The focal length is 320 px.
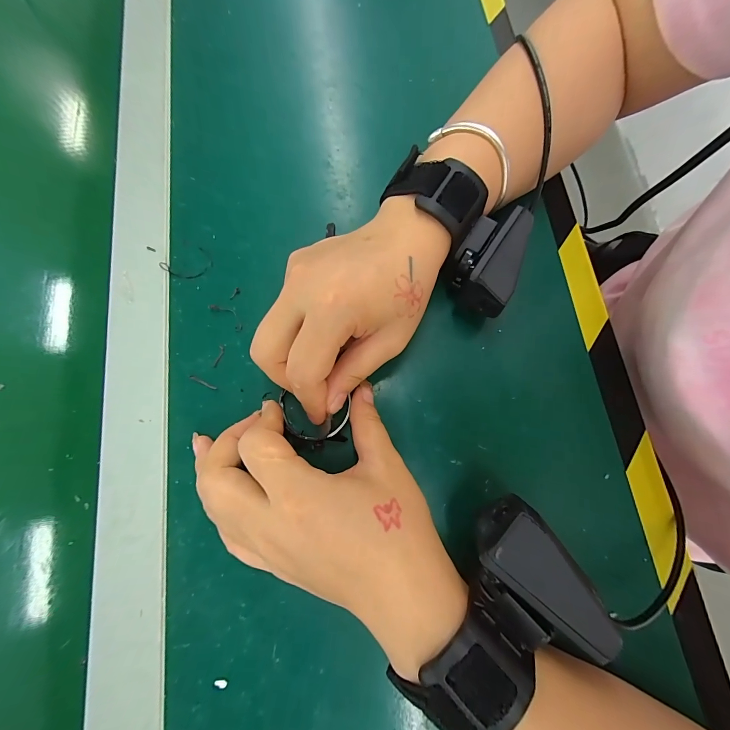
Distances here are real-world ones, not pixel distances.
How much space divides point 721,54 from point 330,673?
38.8 cm

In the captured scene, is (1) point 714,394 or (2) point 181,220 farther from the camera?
(2) point 181,220

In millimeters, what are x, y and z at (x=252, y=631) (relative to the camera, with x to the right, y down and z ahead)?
(-62, 148, 180)

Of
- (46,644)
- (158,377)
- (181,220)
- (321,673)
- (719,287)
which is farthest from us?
(46,644)

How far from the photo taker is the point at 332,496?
14.6cm

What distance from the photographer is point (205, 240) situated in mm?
238

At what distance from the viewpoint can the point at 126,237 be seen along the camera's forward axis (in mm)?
238

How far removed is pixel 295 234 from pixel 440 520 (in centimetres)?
22.0

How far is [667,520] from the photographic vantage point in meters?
0.20

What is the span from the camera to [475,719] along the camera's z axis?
0.398 ft

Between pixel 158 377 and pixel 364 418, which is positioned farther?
pixel 158 377

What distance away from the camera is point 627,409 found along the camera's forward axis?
0.724 feet

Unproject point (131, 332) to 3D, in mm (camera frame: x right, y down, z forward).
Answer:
(-159, -23, 222)

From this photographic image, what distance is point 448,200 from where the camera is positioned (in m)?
0.18

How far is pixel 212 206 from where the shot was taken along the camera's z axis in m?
0.25

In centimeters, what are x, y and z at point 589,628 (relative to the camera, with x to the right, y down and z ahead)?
(9.7, 11.4, 14.0)

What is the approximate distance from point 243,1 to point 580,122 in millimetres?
314

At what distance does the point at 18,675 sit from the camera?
358 mm

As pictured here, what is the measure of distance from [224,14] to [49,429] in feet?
3.12

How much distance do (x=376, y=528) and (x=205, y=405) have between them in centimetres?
13.6

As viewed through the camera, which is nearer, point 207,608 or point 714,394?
point 714,394

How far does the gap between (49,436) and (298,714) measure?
3.152 feet

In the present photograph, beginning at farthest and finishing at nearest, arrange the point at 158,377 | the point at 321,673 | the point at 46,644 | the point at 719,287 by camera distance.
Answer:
1. the point at 46,644
2. the point at 158,377
3. the point at 321,673
4. the point at 719,287
